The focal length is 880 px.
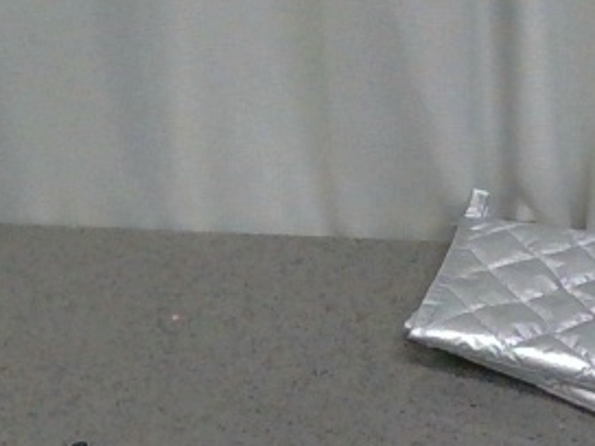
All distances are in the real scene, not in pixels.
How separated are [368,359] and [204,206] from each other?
20.0 cm

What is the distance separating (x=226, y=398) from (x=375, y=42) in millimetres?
252

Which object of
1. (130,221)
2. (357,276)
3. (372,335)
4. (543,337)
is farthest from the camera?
(130,221)

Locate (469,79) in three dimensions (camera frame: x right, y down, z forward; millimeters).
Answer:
(116, -95, 590)

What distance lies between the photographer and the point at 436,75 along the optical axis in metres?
0.587

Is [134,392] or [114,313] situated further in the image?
[114,313]

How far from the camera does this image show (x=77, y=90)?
63.2 centimetres

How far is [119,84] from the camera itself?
24.60 inches

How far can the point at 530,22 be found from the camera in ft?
1.849

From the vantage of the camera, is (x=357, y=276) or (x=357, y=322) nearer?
(x=357, y=322)

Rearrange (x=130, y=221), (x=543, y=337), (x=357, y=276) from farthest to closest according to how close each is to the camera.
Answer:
(x=130, y=221), (x=357, y=276), (x=543, y=337)

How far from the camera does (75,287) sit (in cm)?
60.5

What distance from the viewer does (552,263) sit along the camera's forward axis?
0.545 m

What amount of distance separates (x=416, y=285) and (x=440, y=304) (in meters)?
0.085

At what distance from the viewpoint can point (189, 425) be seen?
1.574ft

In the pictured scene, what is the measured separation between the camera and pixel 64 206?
2.225 feet

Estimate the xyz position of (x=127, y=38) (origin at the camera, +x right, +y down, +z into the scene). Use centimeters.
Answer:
(-11.2, -12.2, 60.9)

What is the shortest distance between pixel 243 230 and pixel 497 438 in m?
0.275

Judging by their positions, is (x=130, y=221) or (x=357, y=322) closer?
(x=357, y=322)

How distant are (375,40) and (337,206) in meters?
0.127

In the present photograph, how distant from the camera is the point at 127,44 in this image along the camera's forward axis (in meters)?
0.611

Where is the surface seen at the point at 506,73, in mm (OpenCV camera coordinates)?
(142, -100, 590)

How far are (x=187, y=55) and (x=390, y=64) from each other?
0.137m
